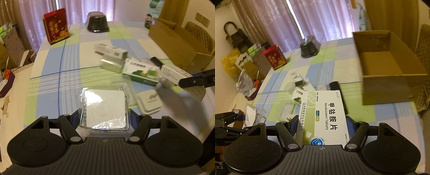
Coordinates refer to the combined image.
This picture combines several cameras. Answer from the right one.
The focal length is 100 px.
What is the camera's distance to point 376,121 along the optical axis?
266mm

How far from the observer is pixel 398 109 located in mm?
258

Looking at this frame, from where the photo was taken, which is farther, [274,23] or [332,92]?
[274,23]

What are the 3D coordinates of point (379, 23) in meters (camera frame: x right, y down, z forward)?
(0.412, -0.502, 0.506)

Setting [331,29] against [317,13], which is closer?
[317,13]

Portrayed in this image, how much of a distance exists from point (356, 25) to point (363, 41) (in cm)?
93.4

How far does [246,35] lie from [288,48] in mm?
1039

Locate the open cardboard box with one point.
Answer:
(389, 79)

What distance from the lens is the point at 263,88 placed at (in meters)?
0.56

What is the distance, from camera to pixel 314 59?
58.0 cm

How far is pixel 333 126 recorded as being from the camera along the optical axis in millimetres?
115

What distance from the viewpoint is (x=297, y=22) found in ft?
4.05

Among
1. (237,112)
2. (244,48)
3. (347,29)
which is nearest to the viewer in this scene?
(237,112)

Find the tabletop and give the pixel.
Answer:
[329, 70]

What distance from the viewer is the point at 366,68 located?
0.41 m

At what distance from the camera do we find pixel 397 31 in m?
0.51

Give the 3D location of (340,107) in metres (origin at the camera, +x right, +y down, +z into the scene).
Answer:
(0.025, 0.020, 0.139)

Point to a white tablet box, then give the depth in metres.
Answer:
(324, 117), 0.125 metres

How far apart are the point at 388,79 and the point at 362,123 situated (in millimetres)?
180

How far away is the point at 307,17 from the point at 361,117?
5.069ft
